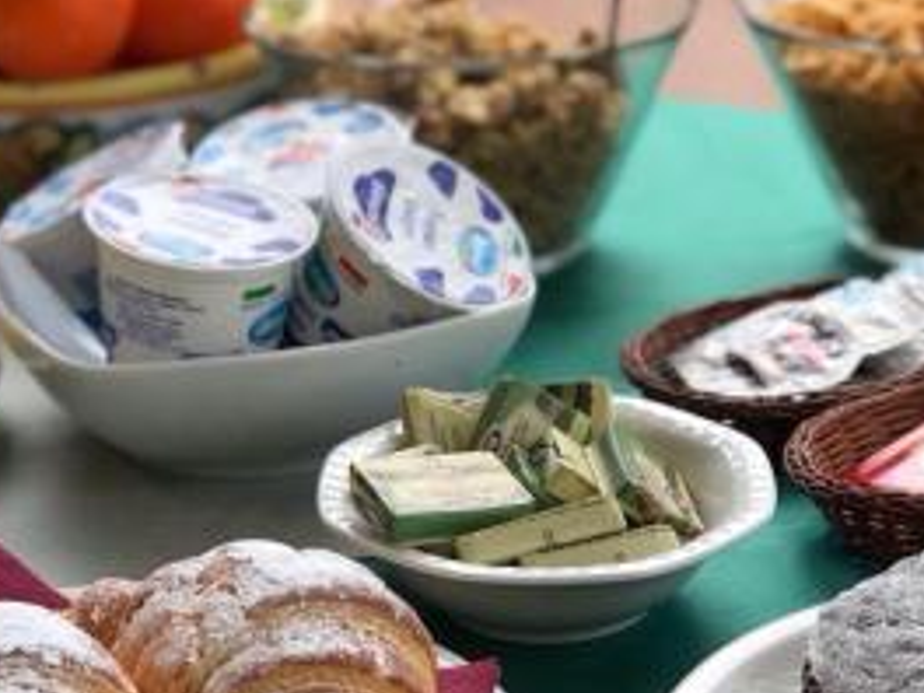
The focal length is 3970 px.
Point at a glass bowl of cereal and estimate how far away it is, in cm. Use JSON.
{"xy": [495, 75], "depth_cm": 164.4}
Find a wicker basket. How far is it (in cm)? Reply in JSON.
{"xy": [775, 411], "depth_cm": 145.1}
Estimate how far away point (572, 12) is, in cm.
173.6
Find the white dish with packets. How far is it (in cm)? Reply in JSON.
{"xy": [239, 383], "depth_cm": 144.6}
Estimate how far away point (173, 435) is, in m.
1.468
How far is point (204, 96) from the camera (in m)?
1.762
